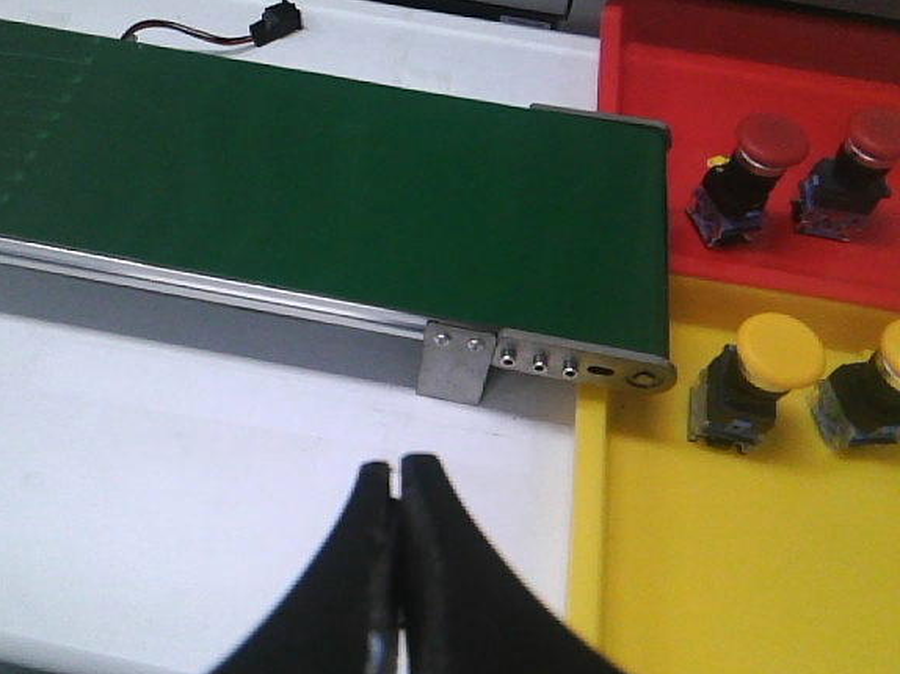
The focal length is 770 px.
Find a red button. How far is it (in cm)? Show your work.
Position in the image: (769, 138)
Opposite edges: (737, 141), (808, 141)
Apparent span = 808 - 737 = 71 px
Physical span: about 3.6 cm
Distance from the camera = focal length * physical span / apparent span = 770 * 3.6 / 71 = 39.0 cm
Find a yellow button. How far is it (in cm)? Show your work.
Position in the image: (780, 348)
Opposite edges: (739, 352), (823, 352)
Apparent span = 823 - 739 = 84 px
Physical span: about 3.6 cm
Distance from the camera = focal length * physical span / apparent span = 770 * 3.6 / 84 = 33.0 cm
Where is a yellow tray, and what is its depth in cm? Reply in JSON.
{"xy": [734, 576], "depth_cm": 35.6}
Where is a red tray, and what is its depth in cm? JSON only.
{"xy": [696, 63], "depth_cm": 56.5}
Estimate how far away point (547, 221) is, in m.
0.385
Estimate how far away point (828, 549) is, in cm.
36.5
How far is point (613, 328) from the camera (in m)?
0.350
